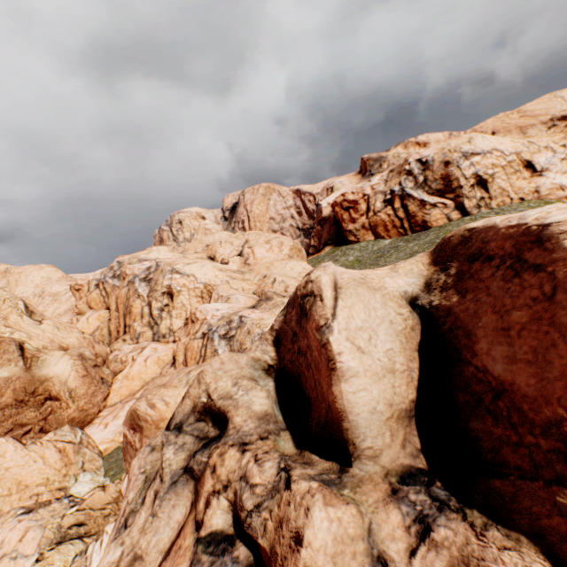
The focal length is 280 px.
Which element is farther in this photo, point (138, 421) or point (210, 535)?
point (138, 421)

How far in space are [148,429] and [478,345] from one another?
8.02 meters

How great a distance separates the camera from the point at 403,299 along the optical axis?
4598mm

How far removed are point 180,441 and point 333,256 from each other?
187ft

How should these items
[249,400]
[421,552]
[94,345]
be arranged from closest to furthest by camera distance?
[421,552], [249,400], [94,345]

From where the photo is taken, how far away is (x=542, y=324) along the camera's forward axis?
98.9 inches

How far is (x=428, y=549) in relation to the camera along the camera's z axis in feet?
7.98

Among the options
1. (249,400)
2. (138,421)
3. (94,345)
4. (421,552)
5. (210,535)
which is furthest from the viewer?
(94,345)

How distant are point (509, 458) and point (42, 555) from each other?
11093mm

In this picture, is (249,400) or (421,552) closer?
(421,552)

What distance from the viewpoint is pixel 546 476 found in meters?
2.13

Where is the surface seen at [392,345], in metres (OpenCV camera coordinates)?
(1.53, 0.87, 4.00)

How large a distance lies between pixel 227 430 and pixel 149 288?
156 feet

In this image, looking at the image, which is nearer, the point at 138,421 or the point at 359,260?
the point at 138,421

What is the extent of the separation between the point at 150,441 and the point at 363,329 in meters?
5.86

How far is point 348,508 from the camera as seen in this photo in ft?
8.65

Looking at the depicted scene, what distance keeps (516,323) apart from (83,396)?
32.8 meters

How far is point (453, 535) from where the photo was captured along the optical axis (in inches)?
93.4

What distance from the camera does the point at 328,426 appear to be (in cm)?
422

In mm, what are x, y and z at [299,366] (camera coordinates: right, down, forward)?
(286, 1447, 4953)

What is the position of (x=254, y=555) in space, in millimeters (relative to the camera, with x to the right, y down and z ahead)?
(-327, 3091, 3217)

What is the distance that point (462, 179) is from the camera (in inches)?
1884

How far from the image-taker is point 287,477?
3.25 metres
